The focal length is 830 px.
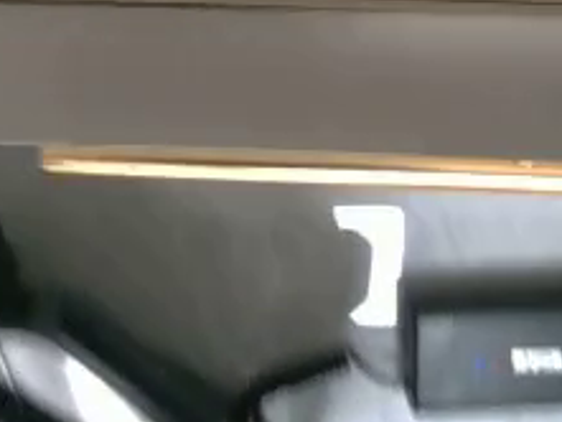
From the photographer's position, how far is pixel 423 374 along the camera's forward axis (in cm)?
73.3

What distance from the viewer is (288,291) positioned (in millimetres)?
740

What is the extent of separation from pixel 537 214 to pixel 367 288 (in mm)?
159

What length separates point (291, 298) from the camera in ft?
2.435

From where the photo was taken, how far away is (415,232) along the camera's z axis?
72.8 cm

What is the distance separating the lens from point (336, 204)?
0.707 m

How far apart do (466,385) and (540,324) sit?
0.082 metres

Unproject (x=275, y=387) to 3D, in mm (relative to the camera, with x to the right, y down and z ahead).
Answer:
(-6, 161, 770)

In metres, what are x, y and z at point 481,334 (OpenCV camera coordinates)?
(0.171, 0.105, 0.728)

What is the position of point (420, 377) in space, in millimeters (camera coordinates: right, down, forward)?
(119, 143, 733)

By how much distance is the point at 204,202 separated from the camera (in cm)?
70.1

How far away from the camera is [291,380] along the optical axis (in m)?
0.769

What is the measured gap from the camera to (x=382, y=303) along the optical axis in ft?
2.456

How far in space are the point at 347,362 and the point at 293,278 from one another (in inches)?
3.89

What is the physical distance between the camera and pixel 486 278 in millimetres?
746
